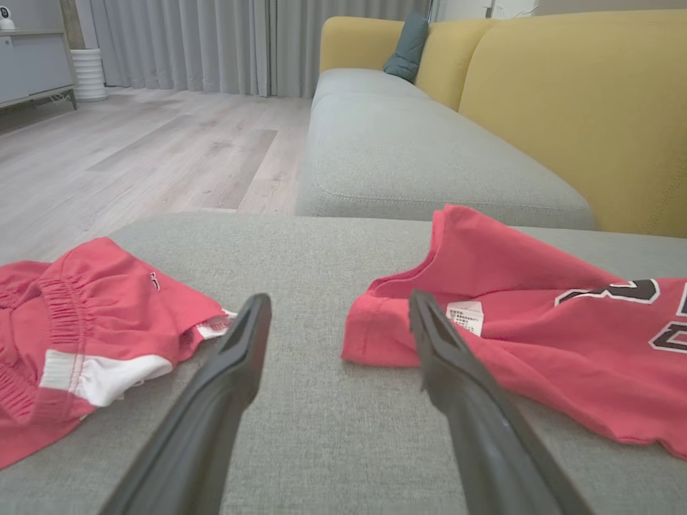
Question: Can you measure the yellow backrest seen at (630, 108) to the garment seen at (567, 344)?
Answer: The straight-line distance between the yellow backrest seen at (630, 108) and the garment seen at (567, 344) is 65.2 cm.

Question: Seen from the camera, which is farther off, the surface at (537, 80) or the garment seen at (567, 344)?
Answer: Between the surface at (537, 80) and the garment seen at (567, 344), the more distant from the lens is the surface at (537, 80).

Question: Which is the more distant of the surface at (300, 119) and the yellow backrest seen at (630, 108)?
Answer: Looking at the surface at (300, 119) and the yellow backrest seen at (630, 108), the one further back is the surface at (300, 119).

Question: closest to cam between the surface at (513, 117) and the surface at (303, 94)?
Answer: Between the surface at (513, 117) and the surface at (303, 94), the one closer to the camera is the surface at (513, 117).

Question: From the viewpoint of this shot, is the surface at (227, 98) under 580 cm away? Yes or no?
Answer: yes

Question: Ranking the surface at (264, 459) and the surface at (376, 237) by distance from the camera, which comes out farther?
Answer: As for the surface at (264, 459) and the surface at (376, 237), the farther away is the surface at (376, 237).

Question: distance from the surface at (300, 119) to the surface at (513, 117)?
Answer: The estimated distance from the surface at (513, 117) to the surface at (300, 119) is 194.8 cm.

